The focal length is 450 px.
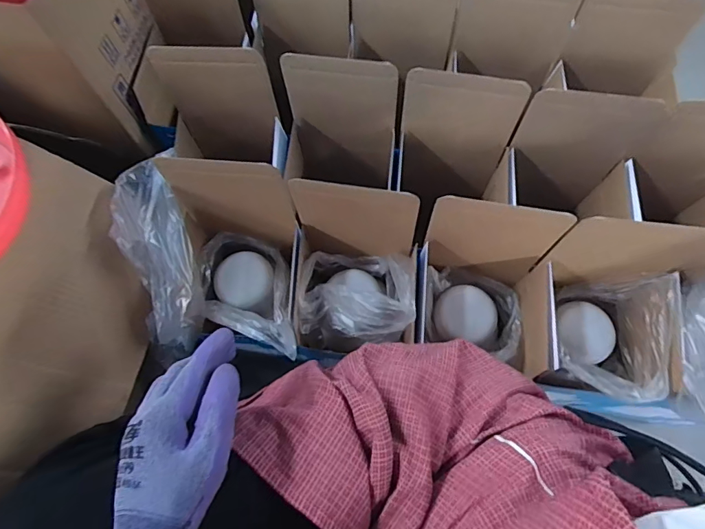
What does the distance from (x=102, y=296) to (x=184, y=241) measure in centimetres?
15.7

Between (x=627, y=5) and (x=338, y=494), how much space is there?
0.62 meters

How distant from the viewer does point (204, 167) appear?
0.47m

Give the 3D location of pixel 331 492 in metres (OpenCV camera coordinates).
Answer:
(-0.015, 0.167, 0.332)

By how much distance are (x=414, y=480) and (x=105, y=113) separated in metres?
0.61

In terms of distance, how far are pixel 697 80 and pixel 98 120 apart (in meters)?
1.18

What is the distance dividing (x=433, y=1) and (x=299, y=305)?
421 mm

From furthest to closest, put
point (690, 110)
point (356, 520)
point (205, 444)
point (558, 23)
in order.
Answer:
point (558, 23) → point (690, 110) → point (356, 520) → point (205, 444)

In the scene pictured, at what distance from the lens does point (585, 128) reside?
536 millimetres

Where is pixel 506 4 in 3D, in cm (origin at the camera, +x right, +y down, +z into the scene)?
(19.2, -32.4, 56.6)

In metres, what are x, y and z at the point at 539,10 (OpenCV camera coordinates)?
(0.233, -0.317, 0.567)

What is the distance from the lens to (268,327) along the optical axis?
0.53 metres

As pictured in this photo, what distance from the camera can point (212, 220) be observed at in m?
0.60

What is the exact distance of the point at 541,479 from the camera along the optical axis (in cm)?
32.8

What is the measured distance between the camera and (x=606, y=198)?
23.62 inches

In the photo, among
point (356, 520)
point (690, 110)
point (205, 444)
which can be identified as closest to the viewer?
point (205, 444)

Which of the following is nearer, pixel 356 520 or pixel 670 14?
pixel 356 520

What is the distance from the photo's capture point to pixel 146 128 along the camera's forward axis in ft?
2.29

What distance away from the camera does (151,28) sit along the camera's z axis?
668 millimetres

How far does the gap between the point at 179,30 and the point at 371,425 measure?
643 millimetres

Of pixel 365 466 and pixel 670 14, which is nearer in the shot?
pixel 365 466

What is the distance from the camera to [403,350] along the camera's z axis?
1.322 feet
